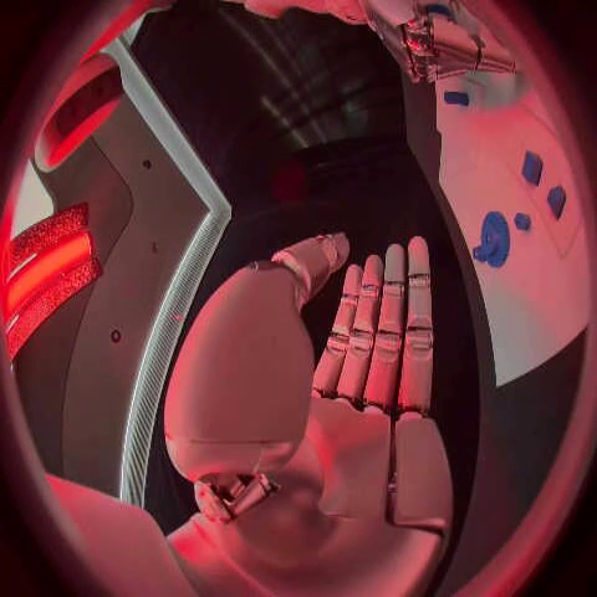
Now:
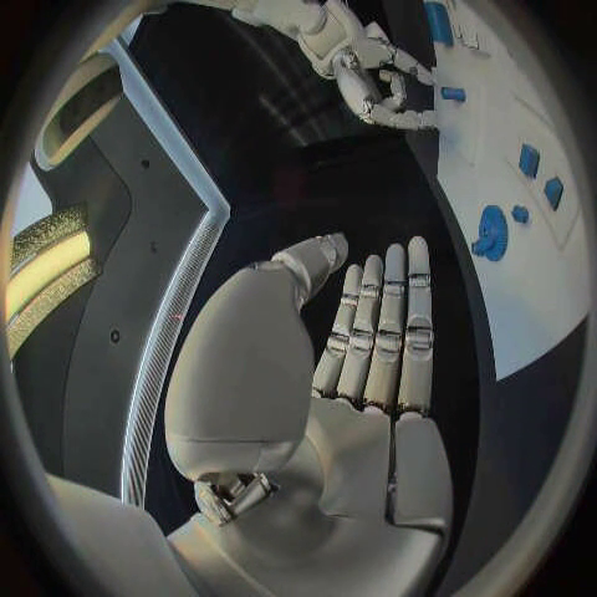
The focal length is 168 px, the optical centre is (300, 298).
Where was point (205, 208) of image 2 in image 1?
[206, 209]
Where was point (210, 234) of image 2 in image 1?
[211, 234]
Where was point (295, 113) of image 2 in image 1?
[296, 115]
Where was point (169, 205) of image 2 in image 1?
[170, 206]
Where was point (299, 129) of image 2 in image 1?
[300, 131]
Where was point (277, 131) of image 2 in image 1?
[279, 132]
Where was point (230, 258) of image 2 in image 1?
[231, 258]
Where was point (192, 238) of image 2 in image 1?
[193, 238]
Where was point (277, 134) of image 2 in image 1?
[279, 136]
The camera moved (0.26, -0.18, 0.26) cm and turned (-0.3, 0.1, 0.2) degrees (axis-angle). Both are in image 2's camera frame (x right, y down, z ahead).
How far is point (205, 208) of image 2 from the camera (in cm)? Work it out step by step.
Match in image 1: (206, 209)
Lens distortion: too large to triangulate
Depth ≈ 151.8 cm
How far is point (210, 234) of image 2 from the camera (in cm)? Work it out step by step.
Match in image 1: (211, 234)
Lens distortion: too large to triangulate
Depth ≈ 151.4 cm
